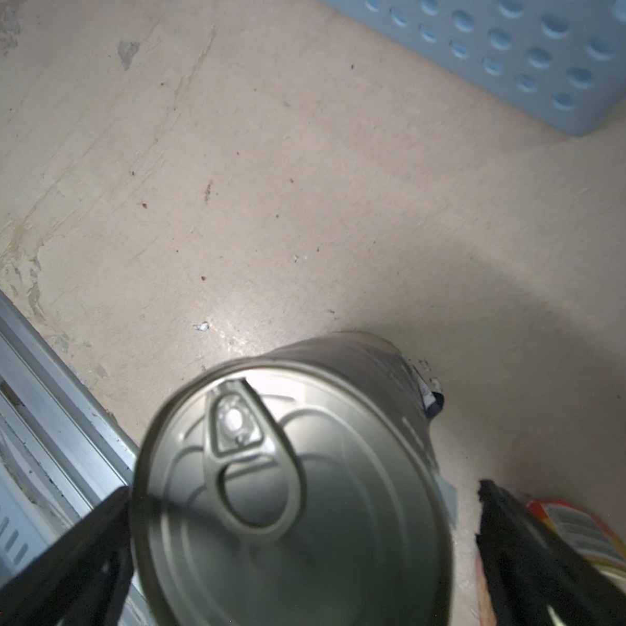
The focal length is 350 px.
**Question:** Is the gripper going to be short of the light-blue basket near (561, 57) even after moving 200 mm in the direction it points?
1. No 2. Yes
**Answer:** 1

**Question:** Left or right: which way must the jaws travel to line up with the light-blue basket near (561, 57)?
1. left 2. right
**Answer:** 2

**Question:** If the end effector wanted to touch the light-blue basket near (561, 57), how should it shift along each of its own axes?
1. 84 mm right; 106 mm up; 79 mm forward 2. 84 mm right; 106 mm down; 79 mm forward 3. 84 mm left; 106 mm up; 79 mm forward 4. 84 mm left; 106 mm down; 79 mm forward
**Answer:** 1

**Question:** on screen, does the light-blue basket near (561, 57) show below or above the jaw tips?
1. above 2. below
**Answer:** 1

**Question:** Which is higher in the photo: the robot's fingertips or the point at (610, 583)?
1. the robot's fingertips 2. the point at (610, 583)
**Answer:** 1

